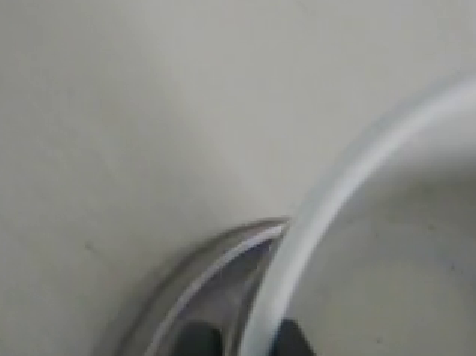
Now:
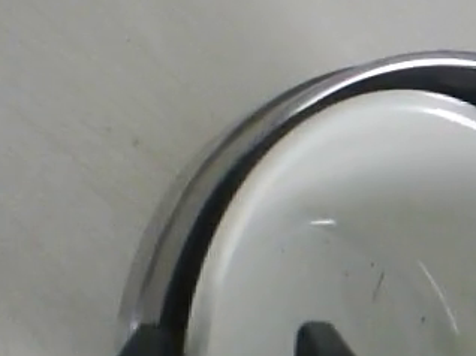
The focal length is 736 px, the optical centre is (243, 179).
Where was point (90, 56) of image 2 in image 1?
[62, 177]
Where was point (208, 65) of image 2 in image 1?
[152, 193]
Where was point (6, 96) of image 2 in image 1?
out of view
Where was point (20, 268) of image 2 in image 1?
out of view
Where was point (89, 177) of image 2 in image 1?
[48, 274]
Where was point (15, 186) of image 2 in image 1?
out of view
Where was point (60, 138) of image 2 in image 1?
[30, 241]
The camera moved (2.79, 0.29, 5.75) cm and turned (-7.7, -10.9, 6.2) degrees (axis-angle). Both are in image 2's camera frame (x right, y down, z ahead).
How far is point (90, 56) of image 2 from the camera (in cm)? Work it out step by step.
Match in image 1: (62, 177)
Lens distortion: small
With the camera's turn undone = (62, 177) rotated by (7.7, 10.9, -6.2) degrees = (200, 91)
Disparity in x = 200 - 90 = 110 px
Pixels from centre = 200 - 243 = -43 px
Depth = (focal length · move right - pixels from centre · move ahead) / disparity = (736 · 2.79 - (-43) · 5.75) / 110 = (2053.44 - (-247.25)) / 110 = 2300.69 / 110 = 20.9 cm
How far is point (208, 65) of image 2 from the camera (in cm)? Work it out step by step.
Match in image 1: (152, 193)
Lens distortion: small
With the camera's turn undone = (152, 193) rotated by (7.7, 10.9, -6.2) degrees = (289, 96)
Disparity in x = 289 - 208 = 81 px
Pixels from centre = 289 - 243 = 46 px
Depth = (focal length · move right - pixels from centre · move ahead) / disparity = (736 · 2.79 - 46 · 5.75) / 81 = (2053.44 - 264.5) / 81 = 1788.94 / 81 = 22.1 cm
